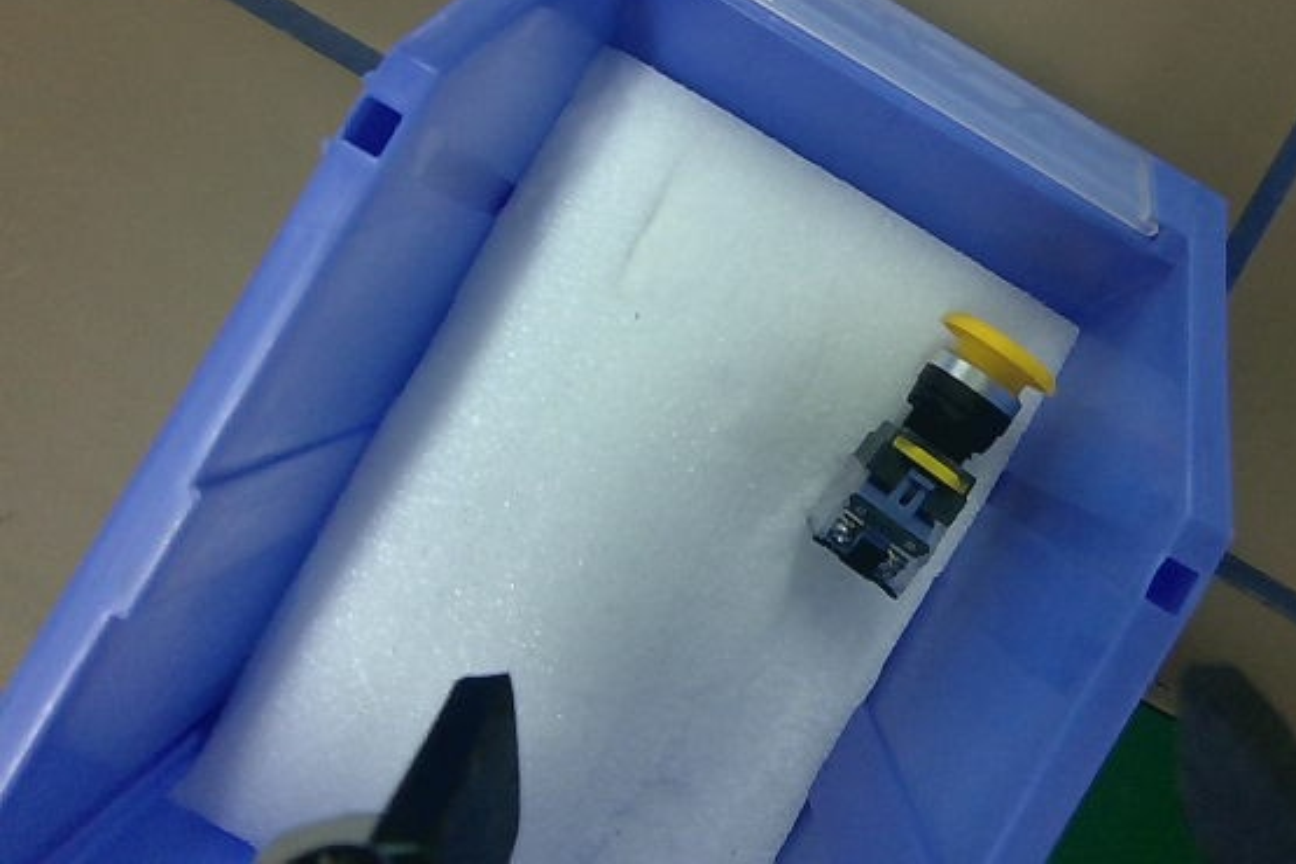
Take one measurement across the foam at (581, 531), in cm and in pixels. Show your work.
Actual span: about 16.7 cm
Edge pixels: (387, 419), (864, 695)
Span in the image = sqrt((864 - 387)^2 + (695 - 419)^2) = 551 px
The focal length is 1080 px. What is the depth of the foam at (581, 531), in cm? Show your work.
Depth = focal length * actual span / span in the image = 1080 * 16.7 / 551 = 32.7 cm
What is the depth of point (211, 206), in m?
0.347
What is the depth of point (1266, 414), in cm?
37.1
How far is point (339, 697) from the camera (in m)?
0.318
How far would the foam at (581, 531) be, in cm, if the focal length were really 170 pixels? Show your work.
Depth = focal length * actual span / span in the image = 170 * 16.7 / 551 = 5.2 cm
